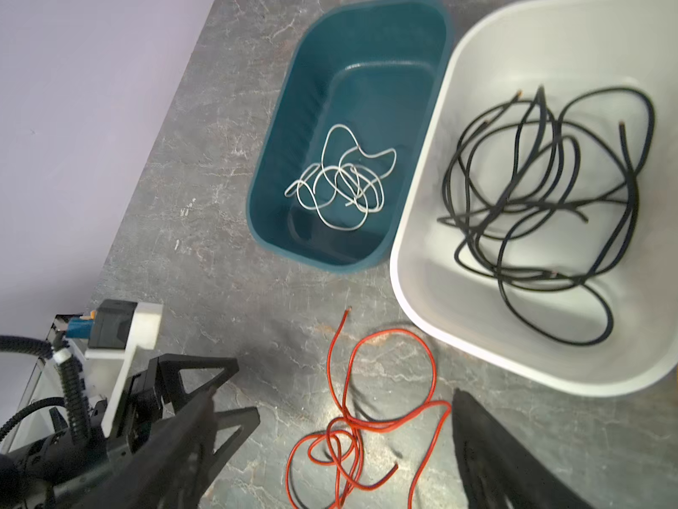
**If the goal is to move the gripper away from the teal bin at (371, 55), is the correct sideways direction left or right?**
left

**In a straight line, is the white bin at (578, 46) more than 8in from where the gripper's fingertips are? Reply YES or NO.**
YES

**If the teal bin at (371, 55) is the reference, is the white bin at (578, 46) closer to the camera or farther away?**
closer

